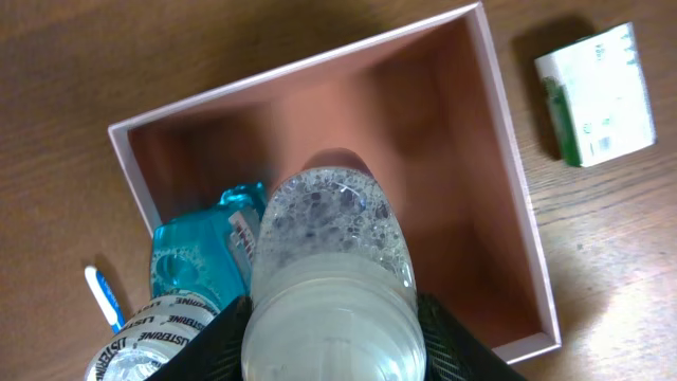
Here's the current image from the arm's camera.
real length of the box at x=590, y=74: 3.4 inches
